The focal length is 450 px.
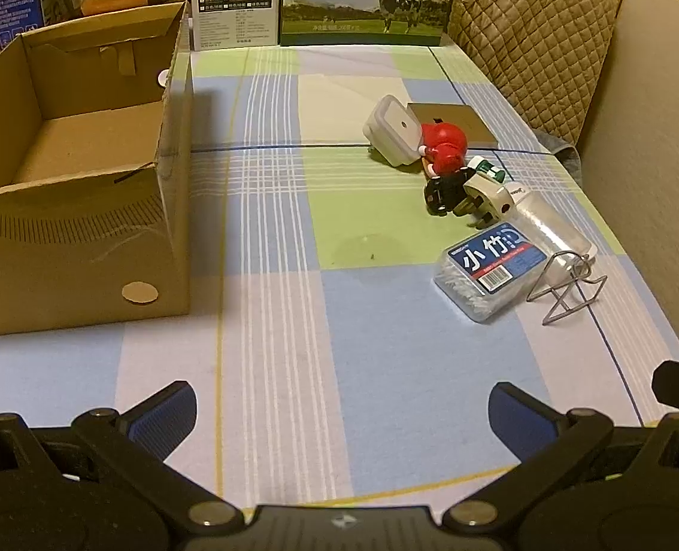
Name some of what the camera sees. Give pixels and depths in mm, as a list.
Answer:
- empty cardboard box (55,185): 197 mm
- toothpick case (486,272): 315 mm

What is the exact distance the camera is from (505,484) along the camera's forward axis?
0.066 m

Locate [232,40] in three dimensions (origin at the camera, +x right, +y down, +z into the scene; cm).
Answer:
(-16.5, -36.0, 60.6)

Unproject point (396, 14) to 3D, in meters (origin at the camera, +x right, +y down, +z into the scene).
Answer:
(0.089, -0.418, 0.625)

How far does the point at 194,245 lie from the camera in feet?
1.154

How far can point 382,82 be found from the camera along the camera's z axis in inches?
22.35

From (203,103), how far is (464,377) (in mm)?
430

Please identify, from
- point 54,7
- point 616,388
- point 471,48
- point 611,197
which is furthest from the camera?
point 611,197

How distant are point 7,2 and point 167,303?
57.3 centimetres

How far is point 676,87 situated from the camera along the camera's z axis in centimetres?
67.5

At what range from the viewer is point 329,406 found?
0.887 feet

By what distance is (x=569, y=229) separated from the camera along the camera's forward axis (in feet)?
1.138

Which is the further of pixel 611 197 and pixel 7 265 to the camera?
pixel 611 197

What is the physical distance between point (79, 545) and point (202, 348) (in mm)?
249

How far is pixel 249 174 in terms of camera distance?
1.374 ft

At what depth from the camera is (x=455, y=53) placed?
680 mm

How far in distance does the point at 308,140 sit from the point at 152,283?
25.7 cm

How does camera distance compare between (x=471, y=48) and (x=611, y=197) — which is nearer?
(x=471, y=48)
